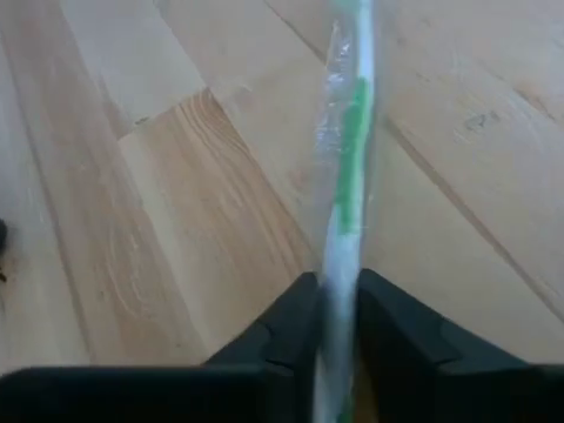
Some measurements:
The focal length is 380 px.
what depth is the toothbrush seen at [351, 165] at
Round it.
About 4 in.
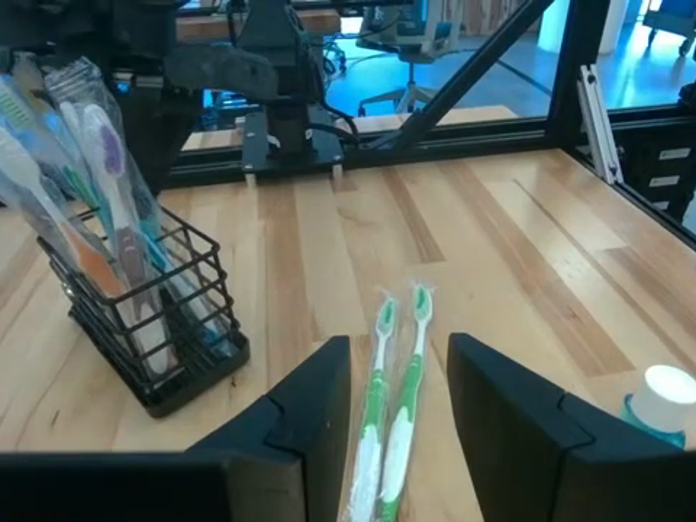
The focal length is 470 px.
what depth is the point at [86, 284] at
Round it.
About 11 in.
